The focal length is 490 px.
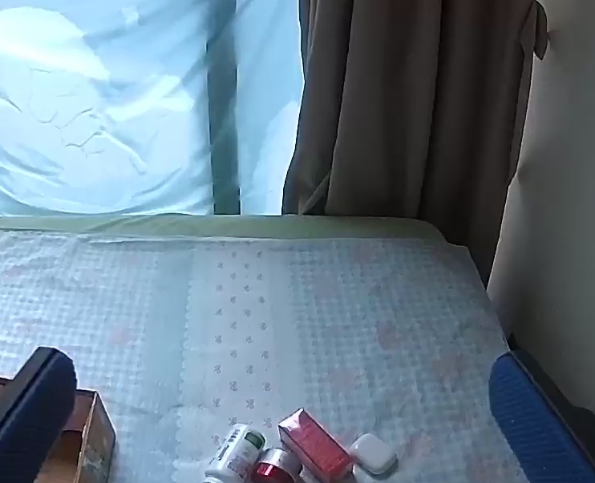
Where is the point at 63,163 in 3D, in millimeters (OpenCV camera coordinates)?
(-639, -208, 1234)

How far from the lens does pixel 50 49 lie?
1.030m

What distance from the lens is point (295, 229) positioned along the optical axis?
1011 millimetres

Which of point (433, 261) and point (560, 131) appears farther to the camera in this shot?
point (433, 261)

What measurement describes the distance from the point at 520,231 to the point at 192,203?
833 mm

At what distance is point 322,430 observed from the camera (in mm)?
603

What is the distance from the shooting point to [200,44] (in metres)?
1.057

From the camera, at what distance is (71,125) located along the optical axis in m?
1.169

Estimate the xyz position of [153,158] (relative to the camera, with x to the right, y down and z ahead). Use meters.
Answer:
(-0.376, -0.214, 1.243)

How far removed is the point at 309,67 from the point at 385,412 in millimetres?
619

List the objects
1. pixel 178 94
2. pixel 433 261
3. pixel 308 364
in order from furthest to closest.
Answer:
pixel 178 94, pixel 433 261, pixel 308 364

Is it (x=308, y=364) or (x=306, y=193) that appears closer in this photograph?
(x=308, y=364)

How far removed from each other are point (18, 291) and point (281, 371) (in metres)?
0.517

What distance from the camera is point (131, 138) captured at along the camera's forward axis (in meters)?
1.203

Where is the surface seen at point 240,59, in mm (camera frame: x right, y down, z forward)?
(-129, -420, 1083)

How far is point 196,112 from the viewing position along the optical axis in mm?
1163

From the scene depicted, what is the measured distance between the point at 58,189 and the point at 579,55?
1.311 metres

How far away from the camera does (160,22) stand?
1016mm

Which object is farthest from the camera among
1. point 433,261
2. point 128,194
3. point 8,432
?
point 128,194

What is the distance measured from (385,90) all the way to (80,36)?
28.30 inches

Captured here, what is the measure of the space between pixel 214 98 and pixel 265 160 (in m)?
0.207

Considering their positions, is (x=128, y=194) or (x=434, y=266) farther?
(x=128, y=194)

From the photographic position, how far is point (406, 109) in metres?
0.954
